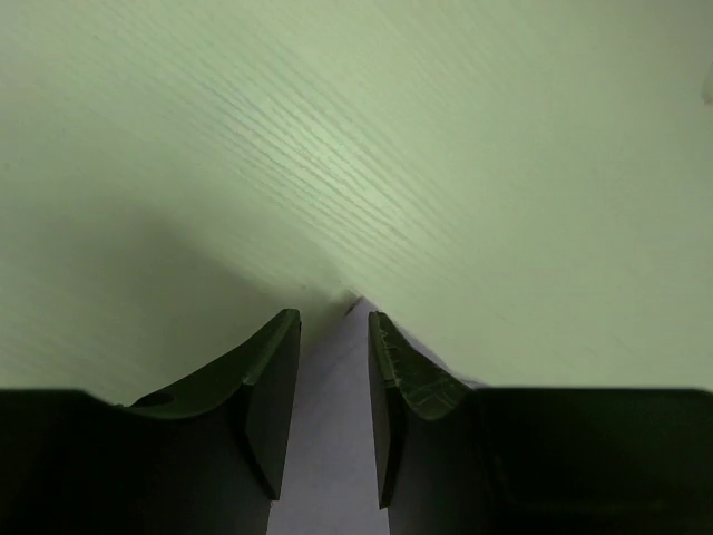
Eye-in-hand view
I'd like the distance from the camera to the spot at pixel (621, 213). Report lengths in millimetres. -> 207 mm
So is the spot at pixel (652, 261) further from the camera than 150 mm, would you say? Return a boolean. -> True
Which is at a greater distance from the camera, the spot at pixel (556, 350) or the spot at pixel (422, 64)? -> The spot at pixel (556, 350)
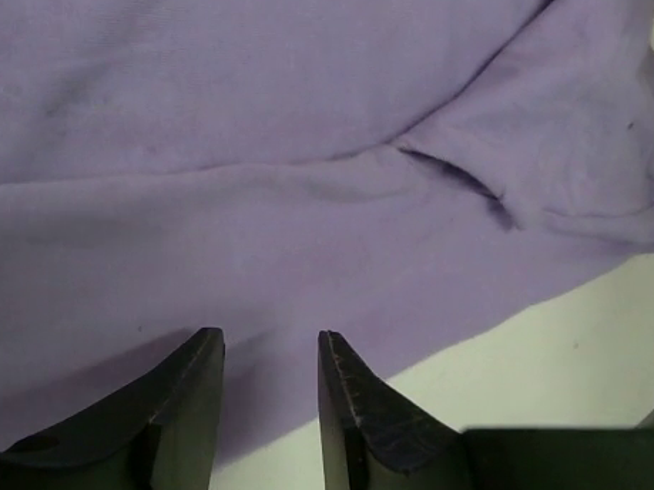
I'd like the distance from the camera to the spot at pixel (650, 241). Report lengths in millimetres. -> 307 mm
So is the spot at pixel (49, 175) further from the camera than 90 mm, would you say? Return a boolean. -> True
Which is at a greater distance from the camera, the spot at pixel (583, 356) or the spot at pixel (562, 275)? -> The spot at pixel (583, 356)
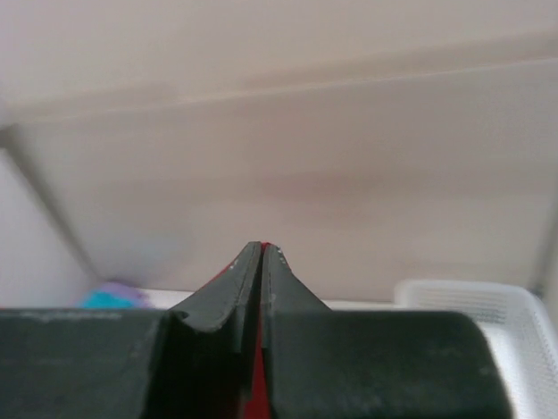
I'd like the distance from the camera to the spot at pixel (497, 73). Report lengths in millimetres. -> 561 mm
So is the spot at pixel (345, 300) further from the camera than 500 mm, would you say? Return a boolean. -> True
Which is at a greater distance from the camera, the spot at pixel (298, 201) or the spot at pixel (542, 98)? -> The spot at pixel (298, 201)
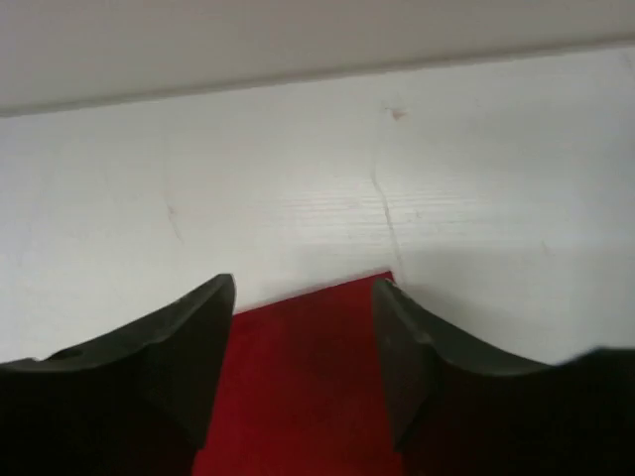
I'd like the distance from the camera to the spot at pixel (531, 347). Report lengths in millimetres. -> 167 mm
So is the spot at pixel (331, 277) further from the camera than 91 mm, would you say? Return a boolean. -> True
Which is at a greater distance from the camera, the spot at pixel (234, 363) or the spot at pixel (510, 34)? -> The spot at pixel (234, 363)
